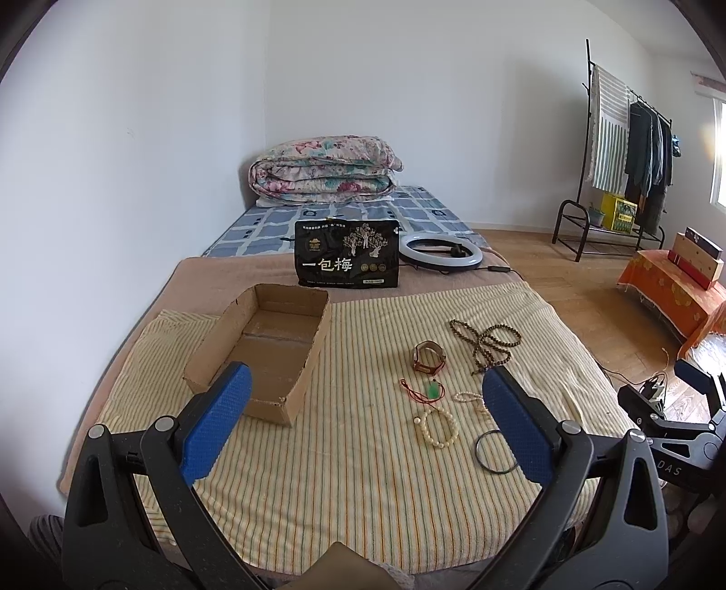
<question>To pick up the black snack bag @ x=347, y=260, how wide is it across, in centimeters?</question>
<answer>Best guess: 15.1 centimeters.</answer>
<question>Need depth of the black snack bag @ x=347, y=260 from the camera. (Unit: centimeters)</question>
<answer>It's 62.4 centimeters away.</answer>
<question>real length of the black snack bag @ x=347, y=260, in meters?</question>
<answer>Approximately 0.233 meters.</answer>
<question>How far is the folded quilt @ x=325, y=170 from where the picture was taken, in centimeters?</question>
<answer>Roughly 125.2 centimeters from the viewpoint.</answer>
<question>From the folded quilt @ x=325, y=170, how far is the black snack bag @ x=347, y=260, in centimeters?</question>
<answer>I'd say 81.3 centimeters.</answer>
